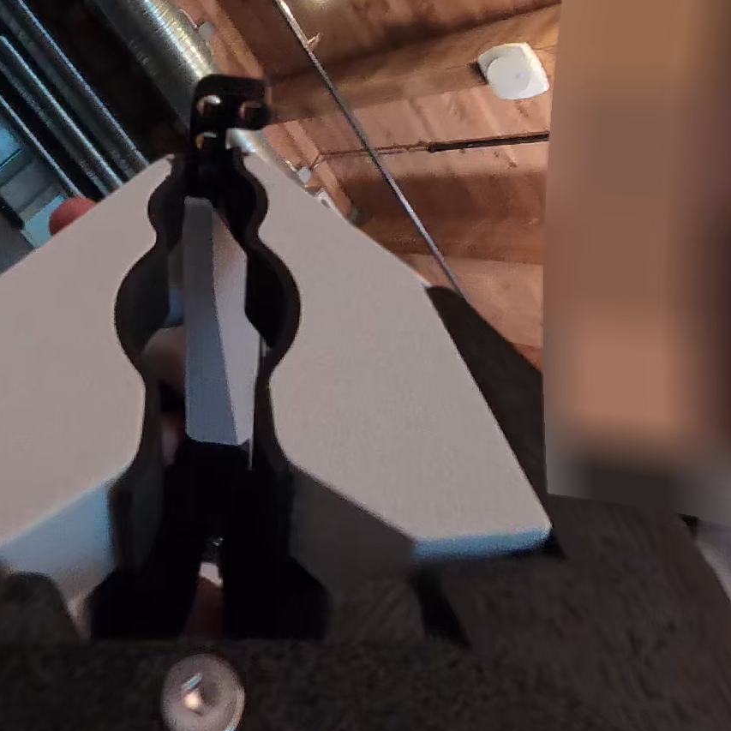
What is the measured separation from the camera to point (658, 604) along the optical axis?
0.235 ft

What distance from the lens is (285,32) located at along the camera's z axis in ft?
13.323

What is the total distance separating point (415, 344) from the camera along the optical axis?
0.297ft

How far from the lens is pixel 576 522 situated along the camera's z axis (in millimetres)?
76

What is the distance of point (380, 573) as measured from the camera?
0.073 metres

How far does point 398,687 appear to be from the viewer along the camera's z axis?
5.8 centimetres

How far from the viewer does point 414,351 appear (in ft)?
0.294

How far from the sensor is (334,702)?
5.6 cm

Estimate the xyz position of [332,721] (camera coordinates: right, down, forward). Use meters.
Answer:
(-0.003, 0.024, 0.056)

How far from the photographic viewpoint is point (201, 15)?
4172mm
